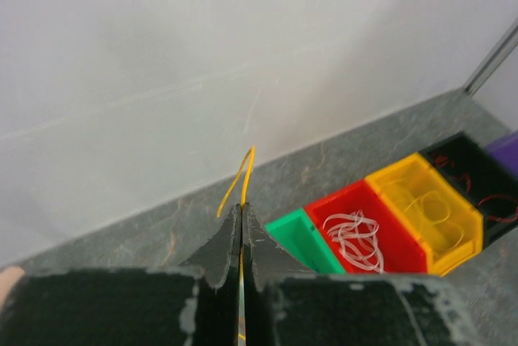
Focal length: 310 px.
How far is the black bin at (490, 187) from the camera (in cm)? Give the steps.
True size ~ 18.1 cm
Opposite edges: (451, 137), (512, 229)
Size in the image = sqrt((512 - 451)**2 + (229 - 137)**2) = 110 px
Distance from the camera = focal length * true size / size in the image = 310 * 18.1 / 110 = 51.0 cm
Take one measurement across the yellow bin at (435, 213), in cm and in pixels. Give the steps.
True size ~ 18.3 cm
Opposite edges: (399, 161), (466, 260)
Size in the image = sqrt((466 - 399)**2 + (260 - 161)**2) = 120 px
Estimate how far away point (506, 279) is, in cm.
50.1
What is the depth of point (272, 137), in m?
0.55
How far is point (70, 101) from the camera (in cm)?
32.2
